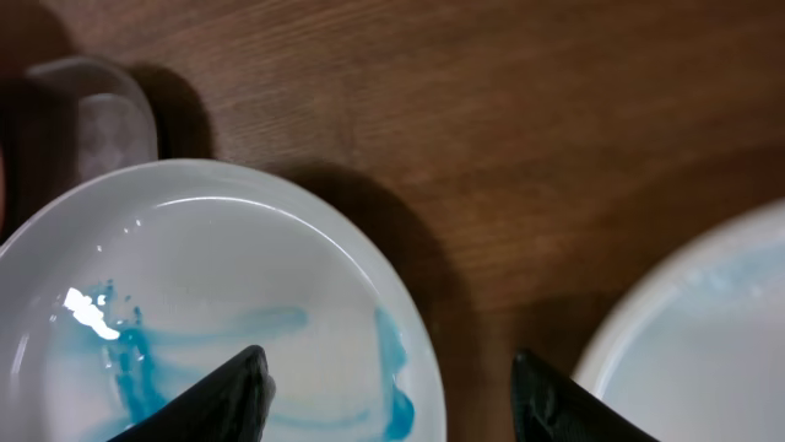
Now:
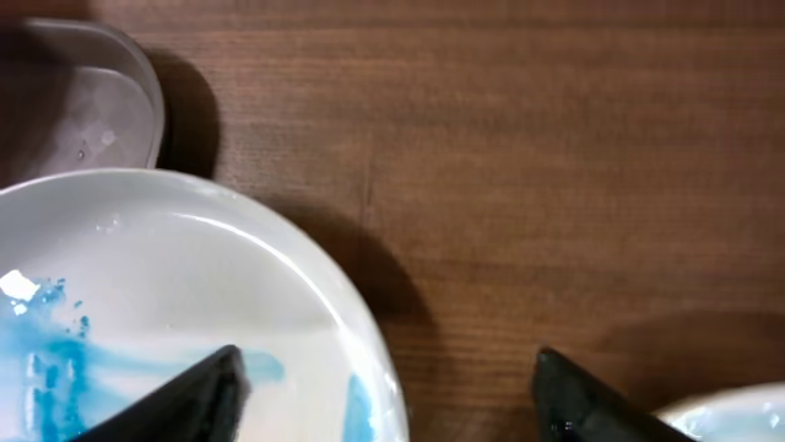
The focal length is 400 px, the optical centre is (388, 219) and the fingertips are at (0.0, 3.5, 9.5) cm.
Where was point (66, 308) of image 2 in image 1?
[120, 303]
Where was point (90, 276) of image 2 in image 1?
[131, 271]
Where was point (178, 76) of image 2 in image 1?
[160, 82]
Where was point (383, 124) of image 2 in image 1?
[348, 69]
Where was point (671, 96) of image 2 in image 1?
out of view
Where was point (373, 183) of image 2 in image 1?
[353, 127]
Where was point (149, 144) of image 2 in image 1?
[148, 150]
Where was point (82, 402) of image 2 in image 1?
[155, 378]
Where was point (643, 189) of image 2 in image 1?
[614, 55]
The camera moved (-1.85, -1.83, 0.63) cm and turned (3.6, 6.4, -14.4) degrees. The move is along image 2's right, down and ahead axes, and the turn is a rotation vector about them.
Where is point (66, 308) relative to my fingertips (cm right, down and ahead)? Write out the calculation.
Same point in image 1: (120, 303)
Lens distortion: small
Without the rotation = (120, 303) rotated by (-3.6, -6.4, 14.4) degrees = (29, 255)
Shift in y = 255 - 308 = -53 px
Pixels from centre = 255 - 219 = 36 px
Depth = (focal length × move down - pixels from centre × move ahead) / shift = (400 × (-1.83) - 36 × 0.63) / (-53) = (-732 - 22.68) / (-53) = -754.68 / (-53) = 14.2 cm
Right of the camera ≈ -11.6 cm
Down from the camera ≈ 3.2 cm
Offset = (right, down, depth) - fingertips = (-11.6, 3.2, 14.2) - (0.0, 3.5, 9.5) = (-11.6, -0.3, 4.7) cm
Is that point where the fingertips would close? no
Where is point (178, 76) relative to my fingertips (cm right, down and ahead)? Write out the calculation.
Same point in image 1: (160, 82)
Lens distortion: small
Without the rotation = (160, 82) rotated by (-3.6, -6.4, 14.4) degrees = (145, 41)
Shift in y = 41 - 76 = -35 px
Pixels from centre = 41 - 219 = -178 px
Depth = (focal length × move down - pixels from centre × move ahead) / shift = (400 × (-1.83) - (-178) × 0.63) / (-35) = (-732 - (-112.14)) / (-35) = -619.86 / (-35) = 17.7 cm
Right of the camera = (x - centre x) × depth / focal length = (178 - 388) × 17.7 / 400 = -9.3 cm
Down from the camera = (y - centre y) × depth / focal length = (76 - 219) × 17.7 / 400 = -6.3 cm
Offset = (right, down, depth) - fingertips = (-9.3, -6.3, 17.7) - (0.0, 3.5, 9.5) = (-9.3, -9.8, 8.2) cm
Is that point where the fingertips would close? no
